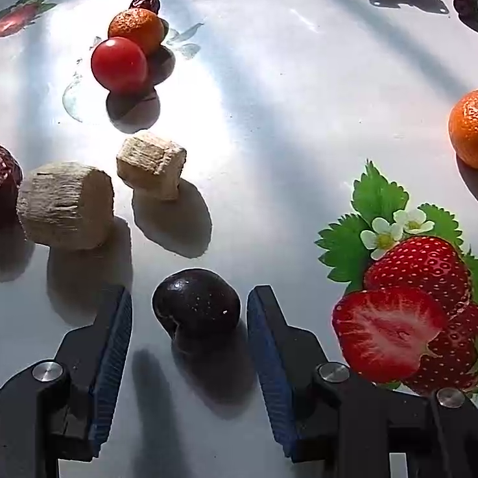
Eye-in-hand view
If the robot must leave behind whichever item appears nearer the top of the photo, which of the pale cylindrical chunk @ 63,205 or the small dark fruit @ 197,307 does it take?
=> the small dark fruit
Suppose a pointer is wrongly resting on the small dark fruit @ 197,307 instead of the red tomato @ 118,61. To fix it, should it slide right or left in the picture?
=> left
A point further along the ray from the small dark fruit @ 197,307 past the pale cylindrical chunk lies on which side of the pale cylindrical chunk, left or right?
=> left
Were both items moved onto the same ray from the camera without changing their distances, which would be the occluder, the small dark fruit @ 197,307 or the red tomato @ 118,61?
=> the small dark fruit
